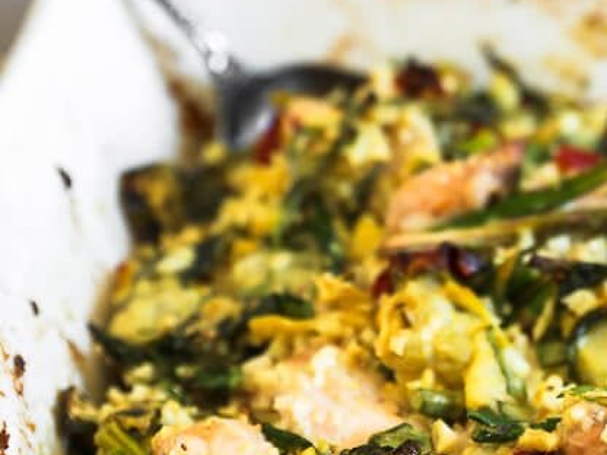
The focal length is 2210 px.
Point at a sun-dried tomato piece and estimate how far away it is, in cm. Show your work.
Location: (431, 264)
Endpoints: (377, 277), (483, 258)
Size in the image = sqrt((483 - 377)^2 + (277 - 258)^2) = 108 px
True size ≈ 3.2 cm
Distance = focal length * true size / size in the image = 2210 * 3.2 / 108 = 65.5 cm
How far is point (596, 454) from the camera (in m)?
0.578
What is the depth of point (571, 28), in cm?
77.0
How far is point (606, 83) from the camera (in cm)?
77.7
